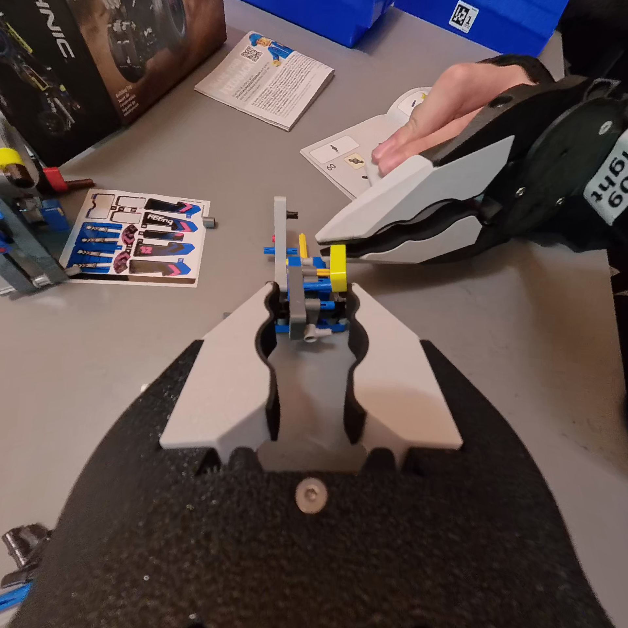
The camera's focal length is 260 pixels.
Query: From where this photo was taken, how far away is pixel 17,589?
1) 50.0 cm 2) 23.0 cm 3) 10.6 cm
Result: 3) 10.6 cm
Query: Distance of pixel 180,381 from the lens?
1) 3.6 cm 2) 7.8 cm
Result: 2) 7.8 cm
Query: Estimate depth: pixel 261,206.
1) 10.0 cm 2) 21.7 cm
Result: 2) 21.7 cm
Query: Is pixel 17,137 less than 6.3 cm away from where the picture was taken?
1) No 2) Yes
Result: 1) No
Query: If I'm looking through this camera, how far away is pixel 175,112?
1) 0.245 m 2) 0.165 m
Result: 1) 0.245 m
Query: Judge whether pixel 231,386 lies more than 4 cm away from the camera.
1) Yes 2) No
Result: 1) Yes
